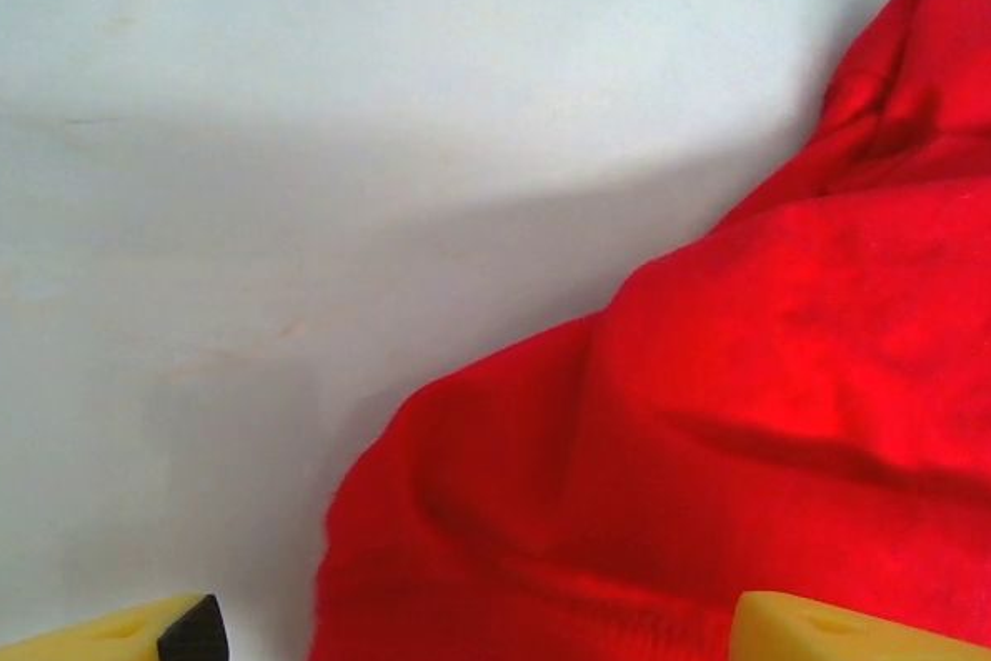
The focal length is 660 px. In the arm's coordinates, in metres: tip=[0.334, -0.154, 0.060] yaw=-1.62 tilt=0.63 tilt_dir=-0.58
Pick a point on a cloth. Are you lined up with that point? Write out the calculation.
Cloth: pixel (770, 418)
Going straight down, the gripper lands at: (453, 609)
Offset right in the image ≈ 0.060 m
Offset up in the image ≈ 0.030 m
Image right, in the arm's axes = (cos(yaw), sin(yaw)) = (cos(-1.62), sin(-1.62)) = (-0.049, -0.999)
Image up, in the arm's axes = (-sin(yaw), cos(yaw)) = (0.999, -0.049)
Move = offset right * image right + offset up * image up = 0.060 * (-0.049, -0.999) + 0.030 * (0.999, -0.049) = (0.027, -0.061) m
New position = tip + move = (0.334, -0.154) + (0.027, -0.061) = (0.361, -0.215) m
Distance to move = sqrt(0.027^2 + (-0.061)^2) = 0.067 m
Lined up (within 0.02 m)? 0.067 >= 0.02, so no
